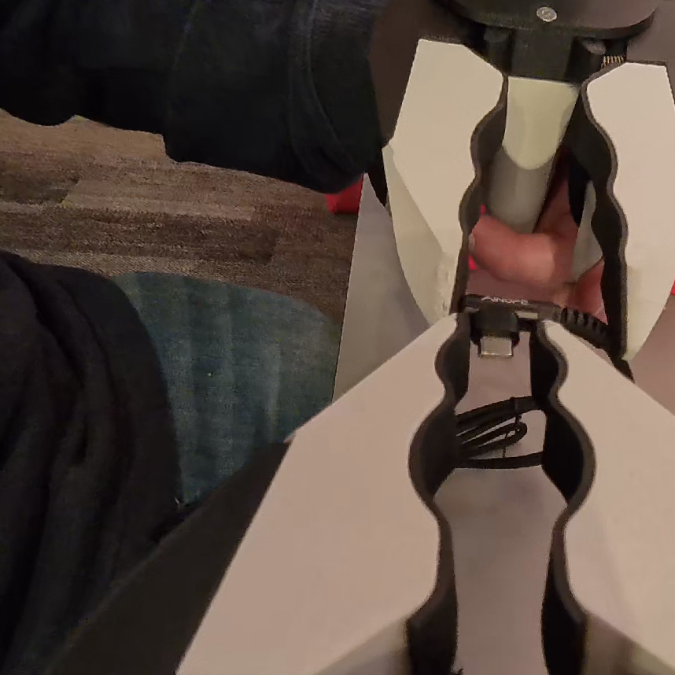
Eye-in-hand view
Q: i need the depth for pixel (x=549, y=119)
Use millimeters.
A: 205 millimeters
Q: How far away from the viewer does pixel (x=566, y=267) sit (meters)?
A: 0.23 meters
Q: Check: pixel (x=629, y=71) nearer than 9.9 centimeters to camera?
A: no
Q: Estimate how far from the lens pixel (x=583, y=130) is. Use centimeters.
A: 17 centimeters
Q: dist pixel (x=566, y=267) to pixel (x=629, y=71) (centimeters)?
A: 7 centimeters
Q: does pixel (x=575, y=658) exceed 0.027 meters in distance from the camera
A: yes
